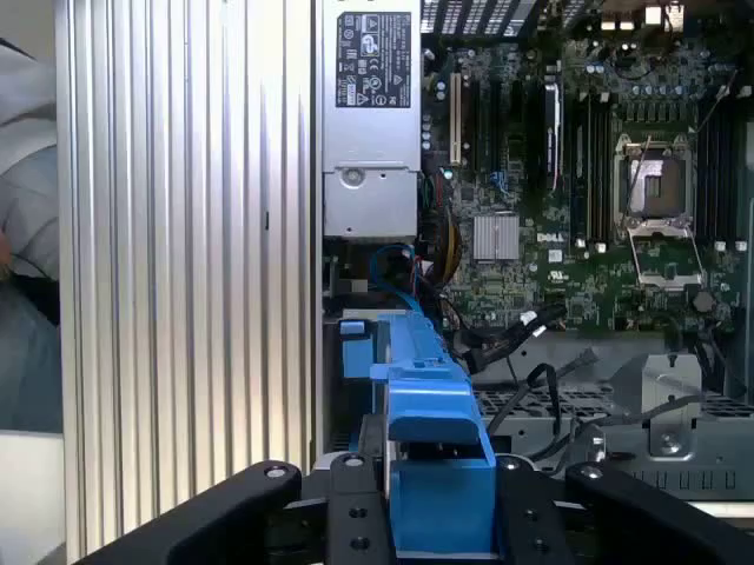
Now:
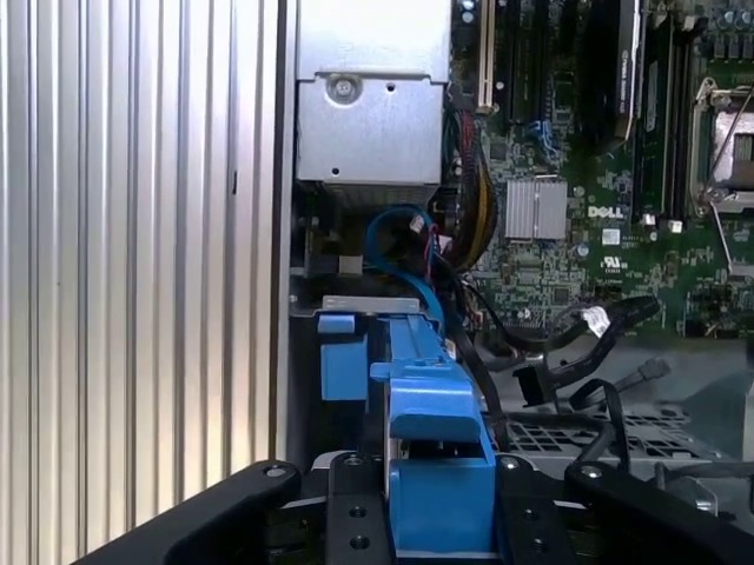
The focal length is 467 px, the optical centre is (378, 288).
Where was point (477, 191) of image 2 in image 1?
[447, 232]
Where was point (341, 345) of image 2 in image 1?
[355, 341]
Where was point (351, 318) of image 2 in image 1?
[362, 323]
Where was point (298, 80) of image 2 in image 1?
[324, 172]
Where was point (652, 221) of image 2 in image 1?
[582, 244]
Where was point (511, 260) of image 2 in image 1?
[480, 276]
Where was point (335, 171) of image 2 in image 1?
[349, 229]
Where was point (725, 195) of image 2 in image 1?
[639, 223]
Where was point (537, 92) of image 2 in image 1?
[495, 149]
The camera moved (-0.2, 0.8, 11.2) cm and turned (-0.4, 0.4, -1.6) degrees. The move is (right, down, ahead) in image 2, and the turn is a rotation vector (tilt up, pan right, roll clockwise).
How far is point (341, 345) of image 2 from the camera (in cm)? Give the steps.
Match in image 1: (355, 341)
Lens distortion: small
With the camera's turn undone = (355, 341) rotated by (0.4, -0.4, 1.6) degrees = (350, 337)
Shift in x = 350 - 341 = 9 px, too small to triangulate
Depth: about 21.4 cm
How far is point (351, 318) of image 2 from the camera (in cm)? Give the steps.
Match in image 1: (362, 323)
Lens distortion: small
With the camera's turn undone = (362, 323) rotated by (0.4, -0.4, 1.6) degrees = (358, 319)
Shift in x = 358 - 351 = 7 px, too small to triangulate
Depth: about 21.1 cm
